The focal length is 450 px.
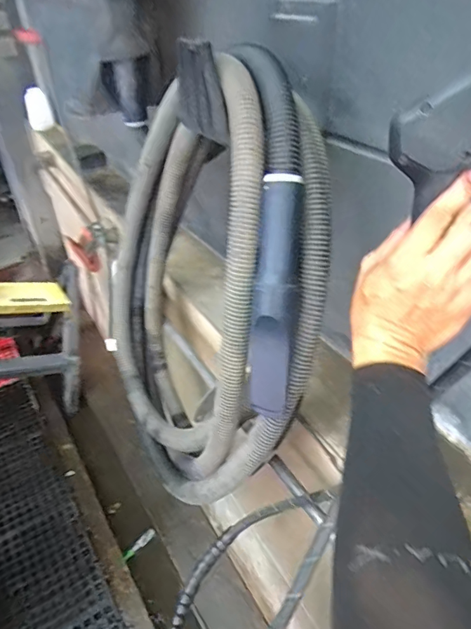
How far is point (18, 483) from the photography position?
6.048 ft

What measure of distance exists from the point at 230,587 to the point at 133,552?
0.493 metres

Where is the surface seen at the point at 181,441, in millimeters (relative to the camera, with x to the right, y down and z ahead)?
(-100, 233, 836)

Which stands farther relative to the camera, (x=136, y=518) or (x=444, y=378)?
(x=136, y=518)

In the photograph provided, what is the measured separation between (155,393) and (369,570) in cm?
81.5

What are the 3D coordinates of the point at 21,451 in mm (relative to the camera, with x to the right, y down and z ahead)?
(-933, 596, 1978)

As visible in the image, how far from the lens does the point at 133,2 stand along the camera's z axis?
0.828 m

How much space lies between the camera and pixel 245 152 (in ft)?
1.792

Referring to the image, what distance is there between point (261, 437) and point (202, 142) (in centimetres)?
50.5

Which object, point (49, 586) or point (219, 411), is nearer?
point (219, 411)

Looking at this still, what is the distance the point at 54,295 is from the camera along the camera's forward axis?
89.59 inches

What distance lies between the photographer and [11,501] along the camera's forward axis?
180.7 centimetres

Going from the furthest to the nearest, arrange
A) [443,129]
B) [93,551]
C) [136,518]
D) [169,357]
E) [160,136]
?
[136,518], [93,551], [169,357], [160,136], [443,129]

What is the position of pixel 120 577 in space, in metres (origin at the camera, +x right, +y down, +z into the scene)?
(-0.384, 0.882, 1.523)

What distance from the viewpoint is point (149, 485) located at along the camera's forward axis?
1817mm

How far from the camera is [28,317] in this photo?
2.352 m

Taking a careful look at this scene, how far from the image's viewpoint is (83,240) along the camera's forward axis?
141.0 cm

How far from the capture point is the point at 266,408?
0.586 m

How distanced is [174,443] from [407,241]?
63.2 cm

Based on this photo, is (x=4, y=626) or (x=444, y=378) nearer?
(x=444, y=378)

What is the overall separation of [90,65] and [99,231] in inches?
22.97

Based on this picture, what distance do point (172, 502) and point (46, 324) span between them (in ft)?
4.147

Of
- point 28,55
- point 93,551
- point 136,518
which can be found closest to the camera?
point 93,551
